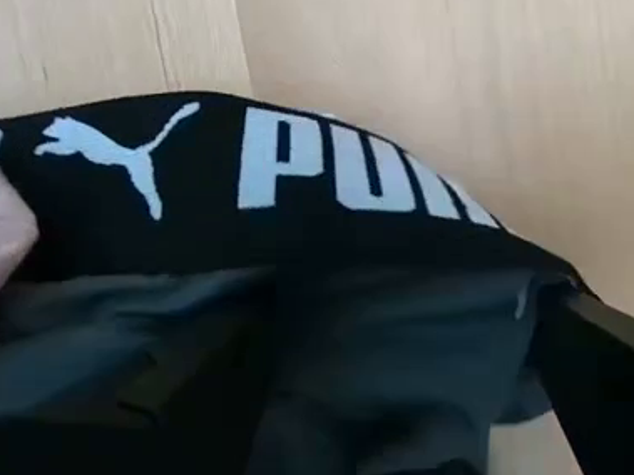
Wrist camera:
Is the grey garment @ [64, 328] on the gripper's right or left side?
Left, that's it.

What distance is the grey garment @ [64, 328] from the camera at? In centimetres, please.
Maybe 9.1cm.

